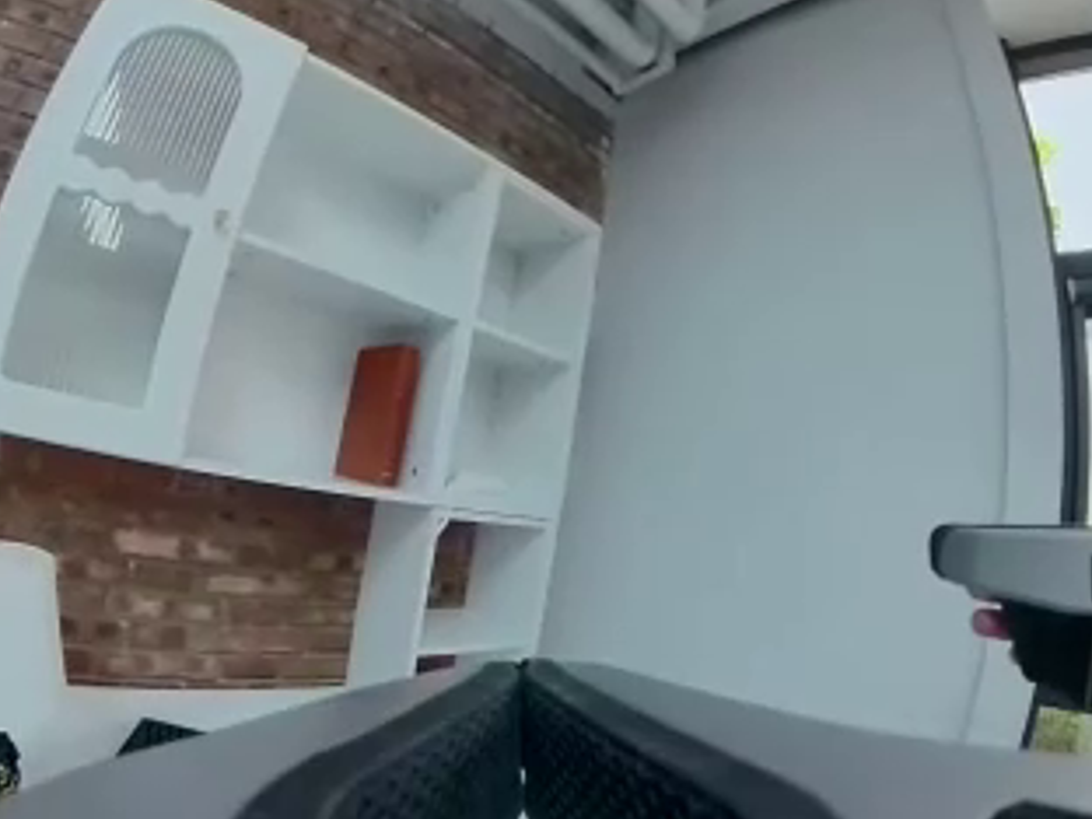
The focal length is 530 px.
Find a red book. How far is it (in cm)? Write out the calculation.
Position in the image: (379, 414)
Edge pixels: (366, 483), (391, 345)
Span in the image = √((391 - 366)² + (483 - 345)²) = 140 px
Real span ≈ 25.2 cm
Distance from the camera = focal length × real span / span in the image = 530 × 25.2 / 140 = 95.4 cm
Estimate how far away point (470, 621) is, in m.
1.12
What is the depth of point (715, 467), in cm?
114.6
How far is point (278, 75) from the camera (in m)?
0.66
